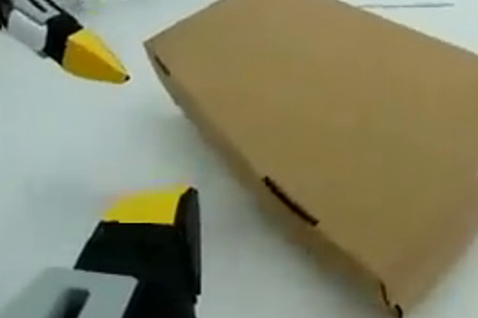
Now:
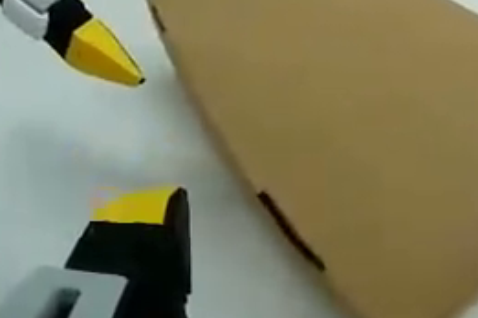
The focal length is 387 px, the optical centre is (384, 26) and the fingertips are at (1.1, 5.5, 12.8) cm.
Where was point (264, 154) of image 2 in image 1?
[264, 150]
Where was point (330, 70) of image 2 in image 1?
[309, 88]
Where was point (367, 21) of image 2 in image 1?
[334, 49]
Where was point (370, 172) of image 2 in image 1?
[346, 154]
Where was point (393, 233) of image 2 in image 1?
[367, 194]
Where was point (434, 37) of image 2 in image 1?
[389, 54]
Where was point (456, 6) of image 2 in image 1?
[410, 30]
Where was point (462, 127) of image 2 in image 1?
[415, 116]
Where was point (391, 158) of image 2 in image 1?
[361, 143]
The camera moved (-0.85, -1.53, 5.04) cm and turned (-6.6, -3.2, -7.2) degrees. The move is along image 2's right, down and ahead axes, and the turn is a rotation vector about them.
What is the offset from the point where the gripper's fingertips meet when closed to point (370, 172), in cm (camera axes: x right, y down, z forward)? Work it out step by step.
Match in image 1: (346, 154)
Lens distortion: small
Corrected for the turn = (346, 154) rotated by (6.6, 3.2, 7.2) degrees = (356, 102)
Shift in y = 102 - 172 = -70 px
Pixels from centre = 102 - 26 = 76 px
Depth = (focal length · move down - pixels from centre · move ahead) / shift = (387 · (-1.53) - 76 · 5.04) / (-70) = (-592.11 - 383.04) / (-70) = -975.15 / (-70) = 13.9 cm
Right of the camera ≈ -0.5 cm
Down from the camera ≈ 5.6 cm
From the fingertips = (right, down, depth) - fingertips = (-0.5, 5.6, 13.9) - (1.1, 5.5, 12.8) = (-1.6, 0.1, 1.1) cm
Would closing now pinch that exact spot? maybe
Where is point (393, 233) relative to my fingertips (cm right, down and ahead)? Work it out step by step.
Match in image 1: (367, 194)
Lens distortion: too large to triangulate
Depth ≈ 12.0 cm
Right of the camera ≈ 0.3 cm
Down from the camera ≈ 7.2 cm
From the fingertips = (right, down, depth) - fingertips = (0.3, 7.2, 12.0) - (1.1, 5.5, 12.8) = (-0.8, 1.7, -0.8) cm
Would closing now pinch that exact spot? maybe
